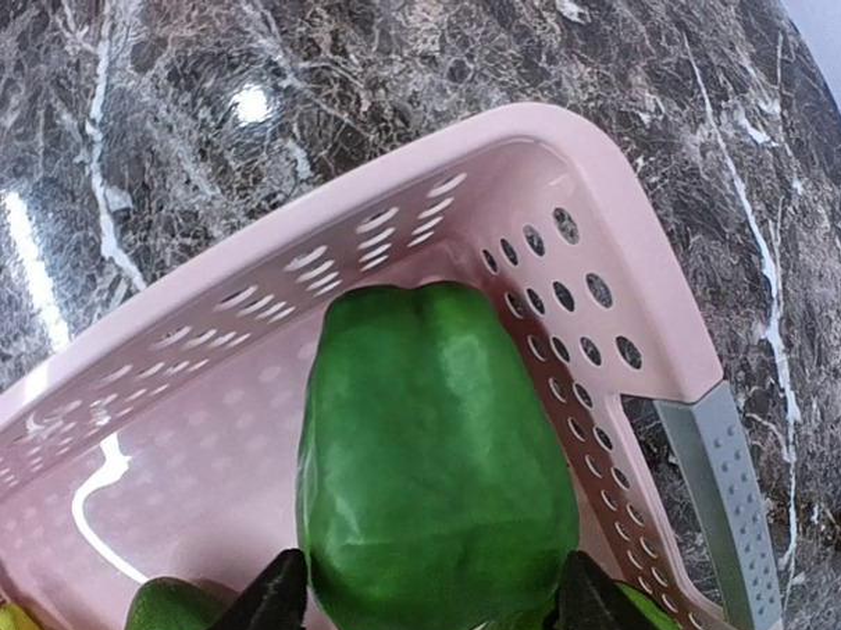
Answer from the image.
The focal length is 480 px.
<question>An arm moving in from the image's left side grabs the first object it reaches horizontally. Which is it, the grey handle or the green pepper located at (437, 508)?</question>
<answer>the green pepper</answer>
<question>When the wrist drifts right in the image from above the green pepper located at (437, 508), is it going toward or away from the grey handle?</question>
<answer>toward</answer>
